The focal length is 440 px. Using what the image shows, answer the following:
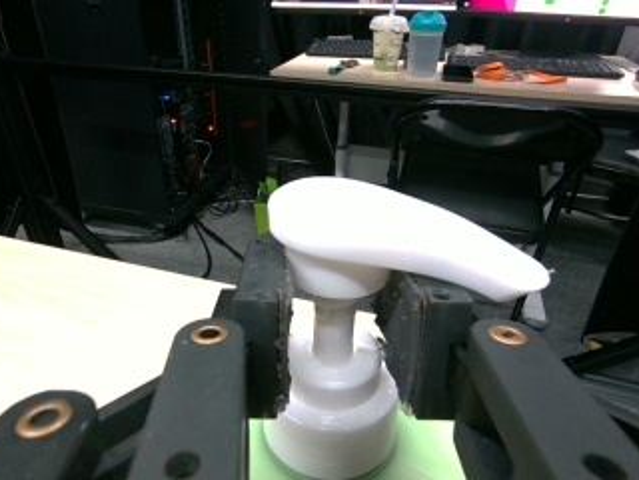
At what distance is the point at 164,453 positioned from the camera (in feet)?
0.151

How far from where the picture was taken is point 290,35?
6.307 ft

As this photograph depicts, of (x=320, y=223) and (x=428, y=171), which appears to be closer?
(x=320, y=223)

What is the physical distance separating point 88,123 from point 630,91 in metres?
1.657

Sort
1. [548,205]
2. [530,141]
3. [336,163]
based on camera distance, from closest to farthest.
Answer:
[530,141], [548,205], [336,163]

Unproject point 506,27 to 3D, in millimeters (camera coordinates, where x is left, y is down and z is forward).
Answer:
(-636, -727, 1507)

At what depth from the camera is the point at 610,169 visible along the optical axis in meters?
1.551

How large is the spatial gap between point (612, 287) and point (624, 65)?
2.196 ft

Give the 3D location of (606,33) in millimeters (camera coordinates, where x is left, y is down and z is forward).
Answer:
(-1025, -741, 1598)

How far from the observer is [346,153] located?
169.6 cm

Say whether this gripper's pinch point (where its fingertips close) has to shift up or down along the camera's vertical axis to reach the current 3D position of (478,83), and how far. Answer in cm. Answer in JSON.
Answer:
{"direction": "up", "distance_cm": 39.5}

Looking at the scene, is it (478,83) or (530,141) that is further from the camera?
(478,83)

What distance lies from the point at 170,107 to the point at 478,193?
134.5 centimetres

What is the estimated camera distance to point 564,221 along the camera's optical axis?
6.748ft

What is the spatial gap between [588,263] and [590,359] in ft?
2.318

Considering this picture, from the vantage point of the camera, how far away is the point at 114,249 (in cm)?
174.9

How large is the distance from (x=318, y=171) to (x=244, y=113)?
54.2 cm

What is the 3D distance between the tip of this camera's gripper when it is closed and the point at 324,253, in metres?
0.028

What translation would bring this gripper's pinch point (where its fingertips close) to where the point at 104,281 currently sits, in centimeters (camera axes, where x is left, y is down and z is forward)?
(28.3, 4.7, 43.9)

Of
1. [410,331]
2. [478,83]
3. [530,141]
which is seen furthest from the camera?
[478,83]

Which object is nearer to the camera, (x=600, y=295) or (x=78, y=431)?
(x=78, y=431)

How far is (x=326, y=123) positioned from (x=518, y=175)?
87.0cm

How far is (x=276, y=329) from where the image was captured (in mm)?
77

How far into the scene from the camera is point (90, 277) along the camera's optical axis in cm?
55.8

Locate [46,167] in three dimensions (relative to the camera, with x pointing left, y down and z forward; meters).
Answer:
(0.963, -0.258, 1.477)

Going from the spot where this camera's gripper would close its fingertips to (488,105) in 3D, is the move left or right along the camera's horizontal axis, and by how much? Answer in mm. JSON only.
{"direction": "right", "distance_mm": 338}

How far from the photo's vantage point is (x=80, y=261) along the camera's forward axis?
23.09 inches
